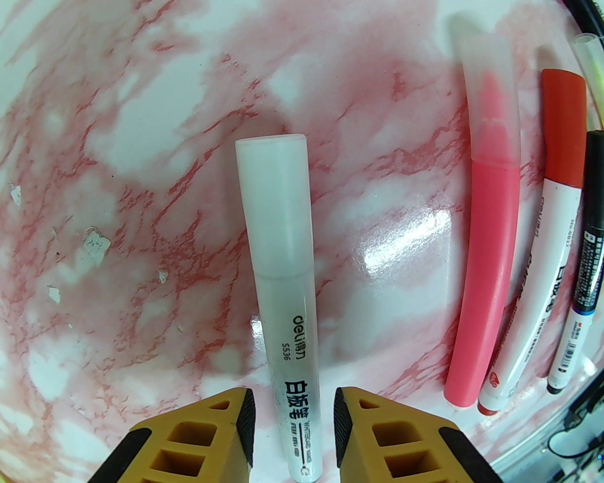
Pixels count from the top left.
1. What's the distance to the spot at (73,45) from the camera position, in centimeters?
5.7 centimeters.
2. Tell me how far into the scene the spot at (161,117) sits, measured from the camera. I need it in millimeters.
69 millimeters.
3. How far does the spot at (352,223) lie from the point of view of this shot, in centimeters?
8.3 centimeters.
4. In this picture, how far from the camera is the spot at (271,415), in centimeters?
11.0 centimeters.
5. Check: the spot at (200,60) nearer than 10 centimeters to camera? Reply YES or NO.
YES.
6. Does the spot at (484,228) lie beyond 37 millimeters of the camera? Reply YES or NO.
YES.
